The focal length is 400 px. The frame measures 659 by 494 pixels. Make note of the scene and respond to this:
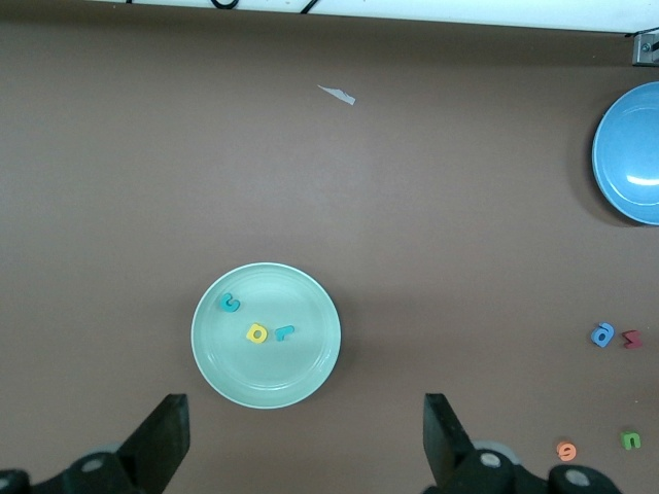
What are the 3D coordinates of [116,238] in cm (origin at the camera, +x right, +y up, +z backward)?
(-29.5, 1.8, -54.3)

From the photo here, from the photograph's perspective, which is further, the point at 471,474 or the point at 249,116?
the point at 249,116

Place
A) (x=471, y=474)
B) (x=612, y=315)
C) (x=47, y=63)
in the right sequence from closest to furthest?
(x=471, y=474), (x=47, y=63), (x=612, y=315)

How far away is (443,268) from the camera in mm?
565

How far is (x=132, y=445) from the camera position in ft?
0.38

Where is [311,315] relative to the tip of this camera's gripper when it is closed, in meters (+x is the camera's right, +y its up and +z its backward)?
(-0.019, -0.026, -0.388)

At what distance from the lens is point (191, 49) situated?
0.54 m

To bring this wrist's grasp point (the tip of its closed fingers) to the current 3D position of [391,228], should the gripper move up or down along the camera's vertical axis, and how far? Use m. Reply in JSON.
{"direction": "up", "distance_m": 0.094}

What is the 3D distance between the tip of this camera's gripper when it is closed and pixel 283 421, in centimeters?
44.3

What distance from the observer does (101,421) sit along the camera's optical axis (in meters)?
0.55

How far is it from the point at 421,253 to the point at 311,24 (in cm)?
35.0

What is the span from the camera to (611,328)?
0.57 metres

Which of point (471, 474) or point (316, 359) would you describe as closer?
point (471, 474)

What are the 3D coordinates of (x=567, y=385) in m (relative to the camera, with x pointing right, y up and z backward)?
(0.345, -0.197, -0.581)

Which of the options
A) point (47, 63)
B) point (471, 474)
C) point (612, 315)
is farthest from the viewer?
point (612, 315)

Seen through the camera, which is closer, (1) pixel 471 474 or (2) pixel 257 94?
(1) pixel 471 474

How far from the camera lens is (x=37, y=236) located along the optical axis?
0.54m

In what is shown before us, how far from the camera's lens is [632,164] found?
0.57 m

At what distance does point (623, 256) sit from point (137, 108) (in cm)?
71.8

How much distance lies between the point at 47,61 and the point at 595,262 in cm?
81.0

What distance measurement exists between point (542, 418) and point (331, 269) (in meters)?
0.38

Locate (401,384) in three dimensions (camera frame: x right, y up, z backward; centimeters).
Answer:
(9.8, -19.0, -57.0)

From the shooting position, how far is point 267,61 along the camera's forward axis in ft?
1.77

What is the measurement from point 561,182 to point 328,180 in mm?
333

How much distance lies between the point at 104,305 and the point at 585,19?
2.528 feet

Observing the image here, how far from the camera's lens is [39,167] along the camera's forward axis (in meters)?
0.53

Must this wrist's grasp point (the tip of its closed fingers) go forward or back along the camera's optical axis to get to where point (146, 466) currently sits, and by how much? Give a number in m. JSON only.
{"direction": "back", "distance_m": 0.048}
